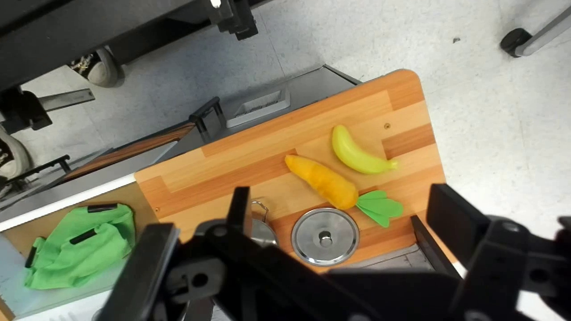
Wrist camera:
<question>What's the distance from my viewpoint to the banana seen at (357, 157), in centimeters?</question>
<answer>41.8</answer>
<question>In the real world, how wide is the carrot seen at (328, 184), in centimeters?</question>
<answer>3.4</answer>
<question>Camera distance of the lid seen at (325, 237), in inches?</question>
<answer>18.1</answer>
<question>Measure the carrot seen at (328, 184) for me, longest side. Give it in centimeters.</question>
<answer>10.7</answer>
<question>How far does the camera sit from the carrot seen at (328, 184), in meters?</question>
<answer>0.411</answer>
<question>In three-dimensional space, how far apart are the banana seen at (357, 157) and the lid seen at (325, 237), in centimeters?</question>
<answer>12.4</answer>
